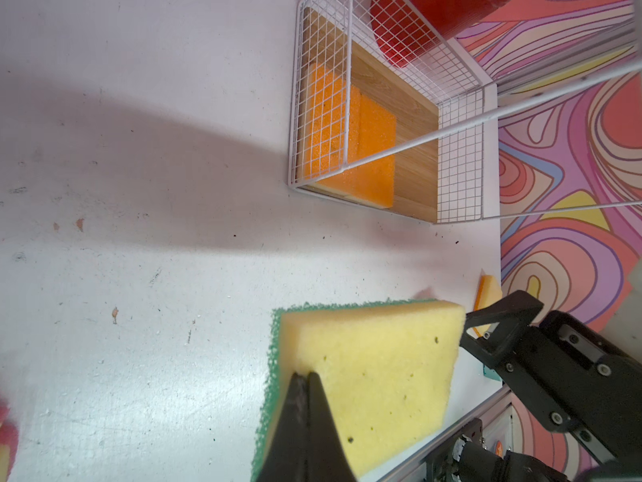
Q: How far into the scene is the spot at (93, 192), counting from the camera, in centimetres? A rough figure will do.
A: The depth is 18 centimetres.
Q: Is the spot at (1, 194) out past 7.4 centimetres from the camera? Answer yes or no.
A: Yes
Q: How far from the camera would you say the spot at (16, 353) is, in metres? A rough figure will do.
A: I'd estimate 0.15 metres.
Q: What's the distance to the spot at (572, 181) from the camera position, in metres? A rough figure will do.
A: Somewhere near 0.65 metres.
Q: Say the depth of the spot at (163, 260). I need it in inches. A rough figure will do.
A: Around 8 inches.
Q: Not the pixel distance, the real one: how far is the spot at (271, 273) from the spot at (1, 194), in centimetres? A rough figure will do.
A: Just about 20 centimetres.
